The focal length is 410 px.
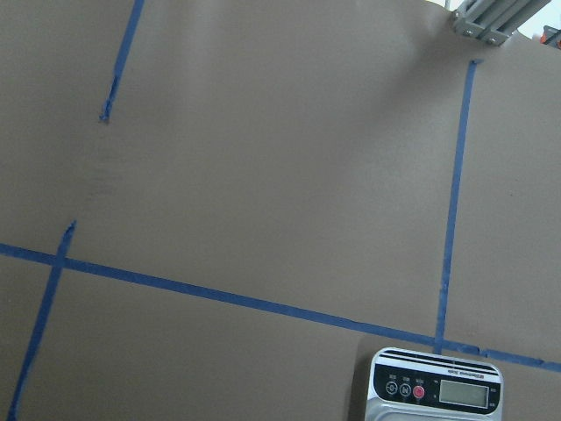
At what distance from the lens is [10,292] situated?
385mm

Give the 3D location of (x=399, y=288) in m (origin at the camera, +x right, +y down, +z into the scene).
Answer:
(0.130, 0.082, 0.447)

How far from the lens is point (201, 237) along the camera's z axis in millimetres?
422

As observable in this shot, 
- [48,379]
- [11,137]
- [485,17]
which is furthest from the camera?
[485,17]

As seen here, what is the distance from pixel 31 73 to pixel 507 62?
0.555m

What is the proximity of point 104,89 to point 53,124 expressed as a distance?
63 millimetres

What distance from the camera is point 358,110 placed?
1.553 ft

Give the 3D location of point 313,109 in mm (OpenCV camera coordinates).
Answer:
(37, -118, 465)

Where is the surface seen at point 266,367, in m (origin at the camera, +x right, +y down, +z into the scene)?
(-0.014, 0.157, 0.412)

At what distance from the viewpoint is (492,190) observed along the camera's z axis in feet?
1.589

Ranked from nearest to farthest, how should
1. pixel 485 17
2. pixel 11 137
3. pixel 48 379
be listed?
pixel 48 379 → pixel 11 137 → pixel 485 17

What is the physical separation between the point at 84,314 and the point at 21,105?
8.72 inches

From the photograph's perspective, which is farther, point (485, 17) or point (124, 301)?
point (485, 17)

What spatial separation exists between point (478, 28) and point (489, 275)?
295 mm

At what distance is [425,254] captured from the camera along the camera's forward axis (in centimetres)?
45.8

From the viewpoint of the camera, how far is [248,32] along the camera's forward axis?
0.466 m

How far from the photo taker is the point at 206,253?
42.1cm

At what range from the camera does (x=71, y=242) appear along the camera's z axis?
15.80 inches

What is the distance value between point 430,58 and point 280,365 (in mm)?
399

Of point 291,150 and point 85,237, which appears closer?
point 85,237

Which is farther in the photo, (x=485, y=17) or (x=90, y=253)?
(x=485, y=17)

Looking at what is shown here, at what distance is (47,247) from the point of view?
1.302ft

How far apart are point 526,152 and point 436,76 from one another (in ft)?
0.476
